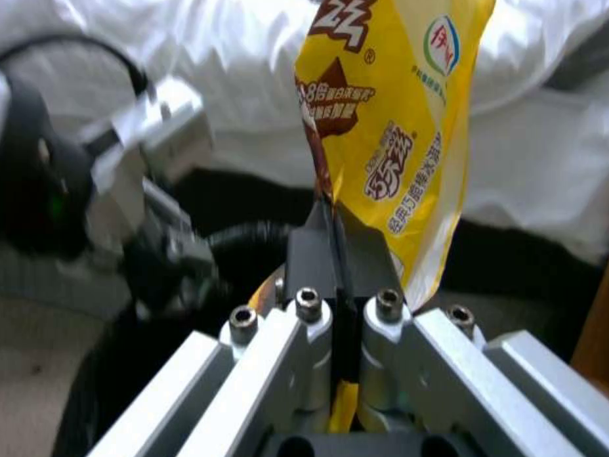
Query: Which object, the spot at pixel (542, 53) or the wrapper at (390, 124), has more distance to the camera?
Result: The spot at pixel (542, 53)
Query: what depth is the spot at pixel (67, 75) at
Result: 0.444 m
Query: I'm trying to figure out how much farther back the spot at pixel (21, 382) is than the spot at pixel (113, 150). Any idea?
Result: 0.373 m
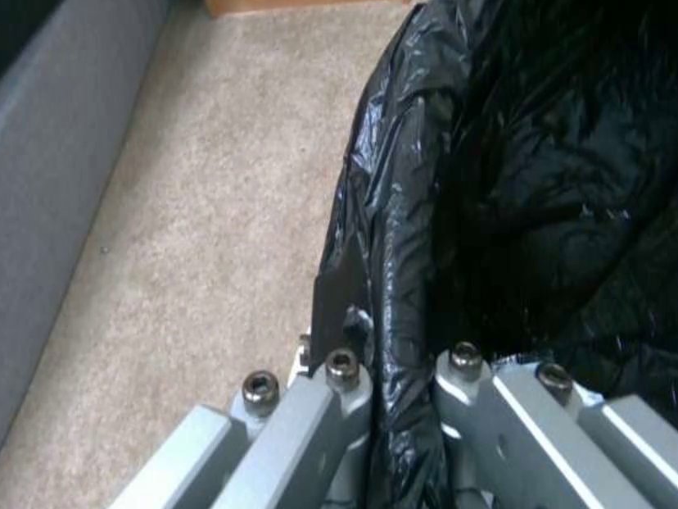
Query: Which object, the spot at pixel (62, 127) or the spot at pixel (156, 160), has more distance to the camera?
Result: The spot at pixel (156, 160)
Query: what depth is the spot at pixel (99, 262) at
Result: 0.543 m
Query: I'm trying to figure out how much farther back the spot at pixel (254, 21) is than the spot at pixel (48, 427). Any idea?
Result: 0.336 m
